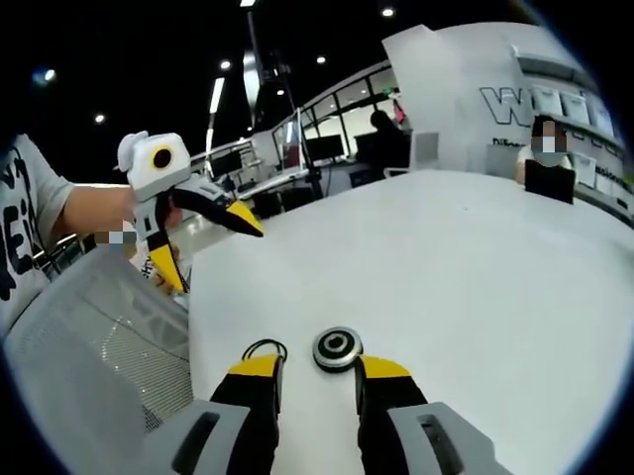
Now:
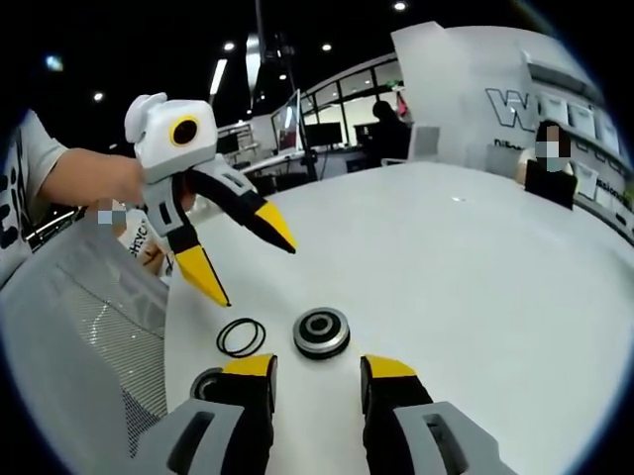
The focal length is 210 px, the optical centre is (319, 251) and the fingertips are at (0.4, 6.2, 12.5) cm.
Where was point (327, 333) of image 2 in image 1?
[343, 350]
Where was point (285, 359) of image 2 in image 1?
[304, 372]
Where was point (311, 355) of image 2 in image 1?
[328, 369]
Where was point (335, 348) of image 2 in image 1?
[350, 362]
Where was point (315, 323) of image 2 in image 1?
[332, 341]
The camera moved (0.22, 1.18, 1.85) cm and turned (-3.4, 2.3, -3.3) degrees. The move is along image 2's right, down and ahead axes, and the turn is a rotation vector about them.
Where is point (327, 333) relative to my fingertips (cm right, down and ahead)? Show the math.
In image 1: (343, 350)
Lens distortion: small
Corrected for the turn = (343, 350) rotated by (3.4, -2.3, 3.3) degrees = (329, 336)
Parallax in y = 336 - 333 = 3 px, too small to triangulate
Depth ~ 14.0 cm
Right of the camera ~ 0.6 cm
Down from the camera ~ 5.8 cm
From the fingertips = (right, down, depth) - fingertips = (0.6, 5.8, 14.0) - (0.4, 6.2, 12.5) = (0.2, -0.4, 1.5) cm
If I closed now, would that point be between the fingertips? maybe
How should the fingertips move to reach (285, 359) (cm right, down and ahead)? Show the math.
In image 1: (304, 372)
Lens distortion: too large to triangulate
Depth ~ 14.5 cm
Right of the camera ~ -2.6 cm
Down from the camera ~ 8.3 cm
From the fingertips = (right, down, depth) - fingertips = (-2.6, 8.3, 14.5) - (0.4, 6.2, 12.5) = (-3.0, 2.1, 2.0) cm
If I closed now, would that point be between the fingertips? no
